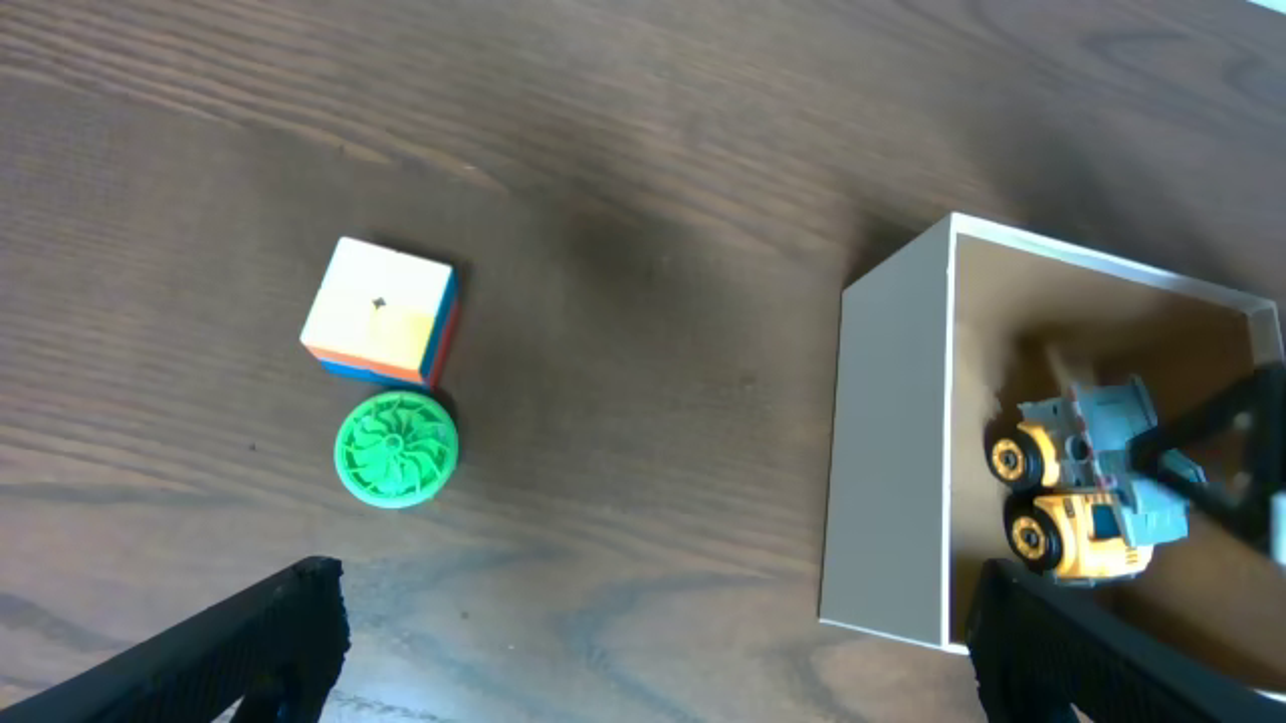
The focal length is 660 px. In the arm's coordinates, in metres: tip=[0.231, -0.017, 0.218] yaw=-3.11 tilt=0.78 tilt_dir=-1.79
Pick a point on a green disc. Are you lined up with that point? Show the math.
Green disc: at (394, 450)
Where the gripper would land if lowered vertically: (530, 568)
Error right in the image ≈ -0.063 m
Error up in the image ≈ 0.049 m
Image right, in the arm's axes = (cos(yaw), sin(yaw)) = (cos(-3.11), sin(-3.11)) = (-1.000, -0.032)
Image up, in the arm's axes = (-sin(yaw), cos(yaw)) = (0.032, -1.000)
Move = error right × image right + error up × image up = -0.063 × (-1.000, -0.032) + 0.049 × (0.032, -1.000) = (0.065, -0.047) m
Goal = tip + move = (0.231, -0.017) + (0.065, -0.047) = (0.296, -0.064) m
Length of the move = √(0.065² + (-0.047)²) = 0.080 m
Lined up (within 0.02 m)? 0.080 ≥ 0.02, so no
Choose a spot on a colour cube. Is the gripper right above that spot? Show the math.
Colour cube: at (382, 312)
Where the gripper would land if lowered vertically: (530, 568)
Error right in the image ≈ -0.072 m
Error up in the image ≈ 0.103 m
Image right, in the arm's axes = (cos(yaw), sin(yaw)) = (cos(-3.11), sin(-3.11)) = (-1.000, -0.032)
Image up, in the arm's axes = (-sin(yaw), cos(yaw)) = (0.032, -1.000)
Move = error right × image right + error up × image up = -0.072 × (-1.000, -0.032) + 0.103 × (0.032, -1.000) = (0.075, -0.101) m
Goal = tip + move = (0.231, -0.017) + (0.075, -0.101) = (0.306, -0.118) m
Length of the move = √(0.075² + (-0.101)²) = 0.126 m
Lined up (within 0.02 m)? 0.126 ≥ 0.02, so no
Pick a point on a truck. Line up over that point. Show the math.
Truck: at (1088, 493)
Where the gripper would land if lowered vertically: (530, 568)
Error right in the image ≈ 0.272 m
Error up in the image ≈ 0.037 m
Image right, in the arm's axes = (cos(yaw), sin(yaw)) = (cos(-3.11), sin(-3.11)) = (-1.000, -0.032)
Image up, in the arm's axes = (-sin(yaw), cos(yaw)) = (0.032, -1.000)
Move = error right × image right + error up × image up = 0.272 × (-1.000, -0.032) + 0.037 × (0.032, -1.000) = (-0.271, -0.046) m
Goal = tip + move = (0.231, -0.017) + (-0.271, -0.046) = (-0.040, -0.063) m
Length of the move = √((-0.271)² + (-0.046)²) = 0.275 m
Lined up before moving (within 0.02 m)? 0.275 ≥ 0.02, so no
